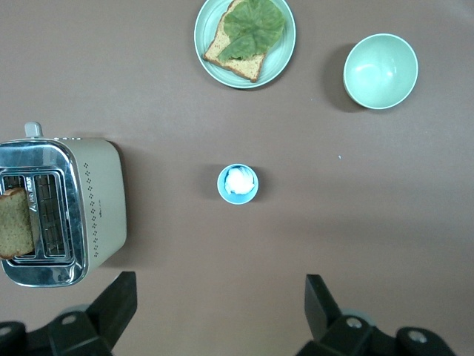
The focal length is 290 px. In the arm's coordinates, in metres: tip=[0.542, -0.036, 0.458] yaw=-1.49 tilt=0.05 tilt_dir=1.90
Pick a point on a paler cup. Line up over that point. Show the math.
Paler cup: at (238, 184)
Going straight down, the gripper lands at: (244, 190)
Error right in the image ≈ -0.012 m
Error up in the image ≈ 0.012 m
Image right, in the arm's axes = (cos(yaw), sin(yaw)) = (cos(-1.49), sin(-1.49)) = (0.081, -0.997)
Image up, in the arm's axes = (-sin(yaw), cos(yaw)) = (0.997, 0.081)
Move = error right · image right + error up · image up = -0.012 · (0.081, -0.997) + 0.012 · (0.997, 0.081) = (0.011, 0.013) m
Goal = tip + move = (0.542, -0.036) + (0.011, 0.013) = (0.553, -0.023) m
Distance to move = √(0.011² + 0.013²) = 0.017 m
Already lined up (within 0.02 m)? 0.017 < 0.02, so yes
